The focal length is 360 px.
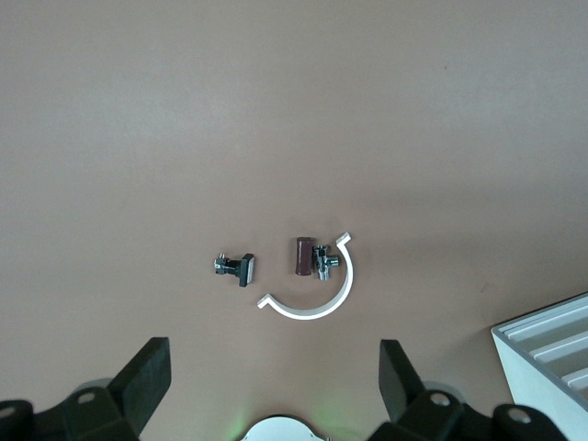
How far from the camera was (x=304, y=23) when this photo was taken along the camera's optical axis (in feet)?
1.775

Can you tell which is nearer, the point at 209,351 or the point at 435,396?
the point at 435,396

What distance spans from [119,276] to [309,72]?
470 millimetres

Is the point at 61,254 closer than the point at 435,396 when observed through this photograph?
No

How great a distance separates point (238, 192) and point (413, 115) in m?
0.312

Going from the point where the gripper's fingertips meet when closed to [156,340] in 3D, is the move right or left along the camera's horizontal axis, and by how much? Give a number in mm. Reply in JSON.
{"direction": "left", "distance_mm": 48}

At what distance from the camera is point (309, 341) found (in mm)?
651

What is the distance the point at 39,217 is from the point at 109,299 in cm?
18.0

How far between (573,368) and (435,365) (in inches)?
8.30

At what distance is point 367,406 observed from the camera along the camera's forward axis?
26.85 inches

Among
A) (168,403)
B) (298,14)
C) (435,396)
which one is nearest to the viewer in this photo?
(435,396)

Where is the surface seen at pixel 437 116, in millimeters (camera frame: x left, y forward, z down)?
(-228, 573, -175)

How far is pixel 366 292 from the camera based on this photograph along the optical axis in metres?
0.633

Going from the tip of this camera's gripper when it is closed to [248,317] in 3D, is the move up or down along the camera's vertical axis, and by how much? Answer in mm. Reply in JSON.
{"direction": "down", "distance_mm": 105}

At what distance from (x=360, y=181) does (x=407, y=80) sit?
0.174 metres

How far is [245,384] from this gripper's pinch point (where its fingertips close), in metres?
0.565

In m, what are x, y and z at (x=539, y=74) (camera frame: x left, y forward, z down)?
(-0.387, 0.562, -0.238)

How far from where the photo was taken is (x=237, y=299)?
0.632 metres

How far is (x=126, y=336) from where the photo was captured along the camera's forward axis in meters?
0.645

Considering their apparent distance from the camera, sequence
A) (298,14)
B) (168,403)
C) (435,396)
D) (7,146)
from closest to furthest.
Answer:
1. (435,396)
2. (298,14)
3. (7,146)
4. (168,403)

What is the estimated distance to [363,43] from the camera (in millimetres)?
548

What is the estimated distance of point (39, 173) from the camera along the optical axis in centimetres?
58.2

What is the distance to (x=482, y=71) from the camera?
559mm

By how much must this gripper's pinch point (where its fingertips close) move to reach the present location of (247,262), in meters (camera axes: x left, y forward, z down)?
(0.071, 0.425, 0.000)

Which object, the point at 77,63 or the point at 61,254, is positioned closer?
the point at 77,63

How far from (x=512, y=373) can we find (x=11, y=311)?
0.894m

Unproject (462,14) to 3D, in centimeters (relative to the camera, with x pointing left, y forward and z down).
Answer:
(-25.4, 54.2, -32.3)
